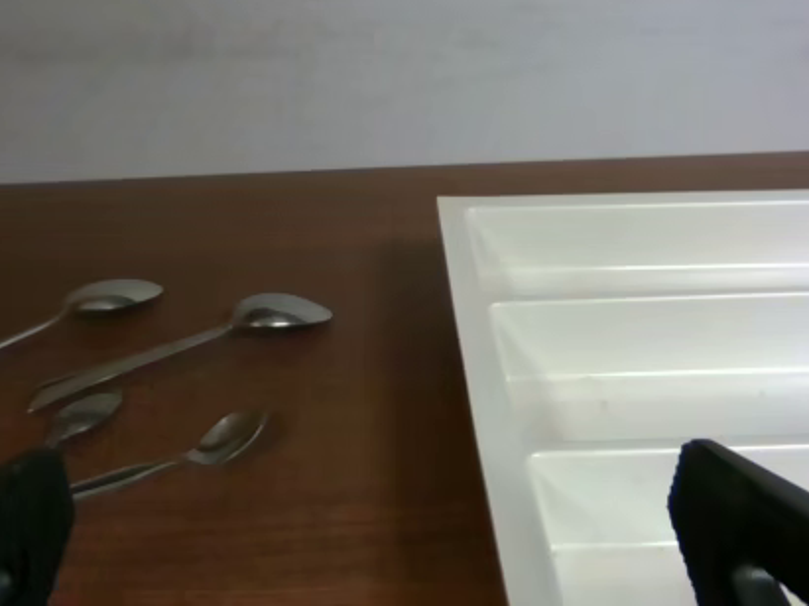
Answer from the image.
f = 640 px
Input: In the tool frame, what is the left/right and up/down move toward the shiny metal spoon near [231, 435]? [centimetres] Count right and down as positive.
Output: [-7.3, 15.4]
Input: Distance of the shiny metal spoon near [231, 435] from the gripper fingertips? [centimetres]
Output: 24.8
